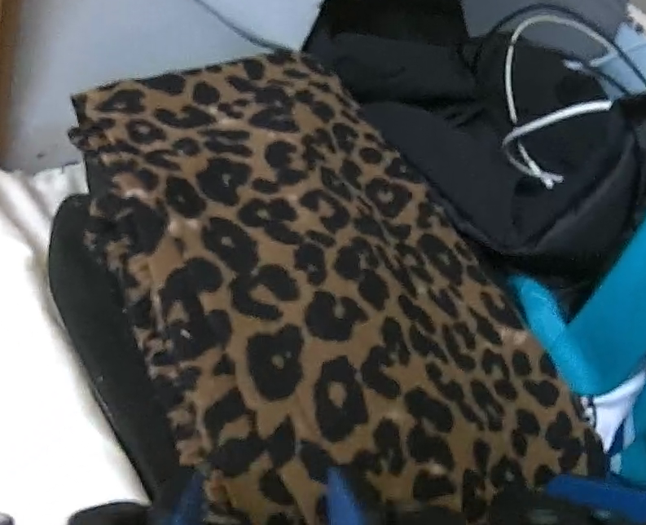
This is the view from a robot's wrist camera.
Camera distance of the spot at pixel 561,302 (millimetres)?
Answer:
About 359 millimetres.
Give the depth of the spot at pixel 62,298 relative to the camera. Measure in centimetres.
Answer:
It's 25.5 centimetres away.
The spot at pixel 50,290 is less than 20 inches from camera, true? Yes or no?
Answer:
Yes
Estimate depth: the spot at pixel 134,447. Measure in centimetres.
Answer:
Depth: 22.4 centimetres.
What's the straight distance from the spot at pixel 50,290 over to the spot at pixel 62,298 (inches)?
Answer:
About 0.4 inches.
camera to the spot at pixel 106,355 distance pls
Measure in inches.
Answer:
9.6 inches or so.
